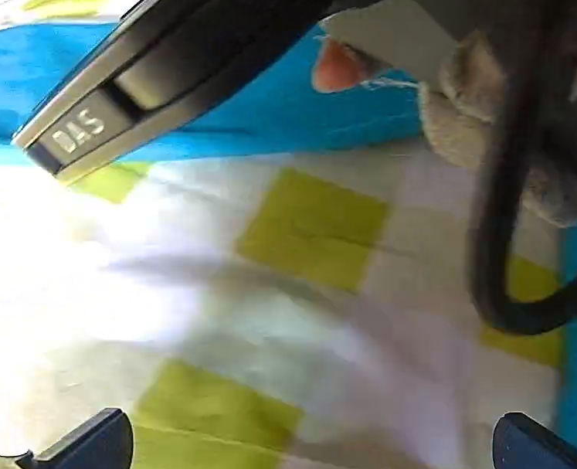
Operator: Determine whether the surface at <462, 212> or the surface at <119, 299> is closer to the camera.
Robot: the surface at <119, 299>
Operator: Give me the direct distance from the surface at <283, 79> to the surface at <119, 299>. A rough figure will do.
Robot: 0.15 m
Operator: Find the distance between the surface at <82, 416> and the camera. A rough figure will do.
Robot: 0.19 m
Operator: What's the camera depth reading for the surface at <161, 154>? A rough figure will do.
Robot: 0.27 m
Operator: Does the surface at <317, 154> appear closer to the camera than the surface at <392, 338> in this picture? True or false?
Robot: false
